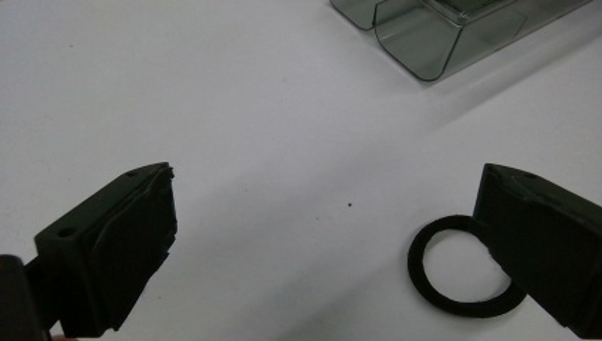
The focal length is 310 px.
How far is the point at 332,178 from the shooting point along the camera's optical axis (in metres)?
0.160

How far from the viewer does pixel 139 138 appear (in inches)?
7.13

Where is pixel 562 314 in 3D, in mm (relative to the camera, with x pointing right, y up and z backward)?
(57, -32, -67)

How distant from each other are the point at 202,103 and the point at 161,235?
129 millimetres

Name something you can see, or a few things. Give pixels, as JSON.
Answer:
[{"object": "black ring", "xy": [460, 264]}]

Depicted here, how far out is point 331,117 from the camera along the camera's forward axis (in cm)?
18.0

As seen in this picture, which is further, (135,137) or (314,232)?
(135,137)

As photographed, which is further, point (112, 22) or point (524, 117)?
point (112, 22)

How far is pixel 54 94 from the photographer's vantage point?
0.670ft

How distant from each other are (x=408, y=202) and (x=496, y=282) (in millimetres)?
48

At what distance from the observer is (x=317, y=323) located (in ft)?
0.414

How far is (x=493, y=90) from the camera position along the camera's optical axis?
18.1 cm

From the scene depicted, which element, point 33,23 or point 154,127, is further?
point 33,23

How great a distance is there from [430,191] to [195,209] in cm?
11.9

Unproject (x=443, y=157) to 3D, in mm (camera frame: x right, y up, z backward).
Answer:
(76, 7, -162)

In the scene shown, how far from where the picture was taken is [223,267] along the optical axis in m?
0.140

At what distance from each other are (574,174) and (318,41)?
166 mm

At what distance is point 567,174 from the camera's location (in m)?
0.150
